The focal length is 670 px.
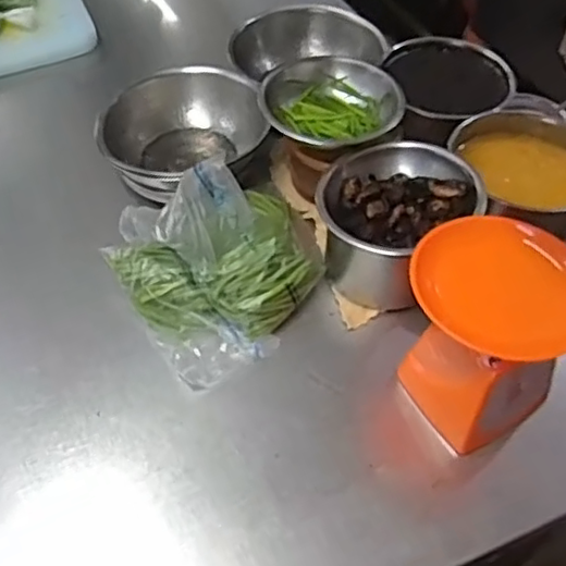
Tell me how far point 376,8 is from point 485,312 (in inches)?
84.18

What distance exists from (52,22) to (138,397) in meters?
0.746

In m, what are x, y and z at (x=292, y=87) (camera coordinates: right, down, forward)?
(0.011, -0.251, 0.866)

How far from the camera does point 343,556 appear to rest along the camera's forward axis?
25.27 inches

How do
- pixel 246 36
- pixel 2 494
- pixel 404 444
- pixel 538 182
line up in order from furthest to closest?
pixel 246 36 > pixel 538 182 > pixel 404 444 > pixel 2 494

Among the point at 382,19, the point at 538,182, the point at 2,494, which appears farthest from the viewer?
the point at 382,19

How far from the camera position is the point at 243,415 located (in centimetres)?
72.4

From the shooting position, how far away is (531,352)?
22.63 inches

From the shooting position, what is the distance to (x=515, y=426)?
0.705 meters

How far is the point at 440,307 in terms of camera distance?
0.607 meters

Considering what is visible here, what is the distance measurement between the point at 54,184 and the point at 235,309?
1.101 ft

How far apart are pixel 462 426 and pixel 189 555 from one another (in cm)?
29.2

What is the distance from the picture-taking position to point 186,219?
29.02 inches

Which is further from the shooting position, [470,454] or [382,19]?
[382,19]

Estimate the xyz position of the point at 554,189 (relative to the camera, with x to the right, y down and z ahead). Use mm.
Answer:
(328, -114, 860)

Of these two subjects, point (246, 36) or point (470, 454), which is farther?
point (246, 36)

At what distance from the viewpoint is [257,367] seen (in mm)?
757

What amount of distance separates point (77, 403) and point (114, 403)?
0.041 m

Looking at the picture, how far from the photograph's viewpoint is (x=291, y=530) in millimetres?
655

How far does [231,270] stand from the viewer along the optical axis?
754 mm

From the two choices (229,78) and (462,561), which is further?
(229,78)

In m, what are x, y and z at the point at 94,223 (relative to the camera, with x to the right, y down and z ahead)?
(-0.250, -0.078, 0.869)

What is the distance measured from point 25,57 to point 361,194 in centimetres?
64.9
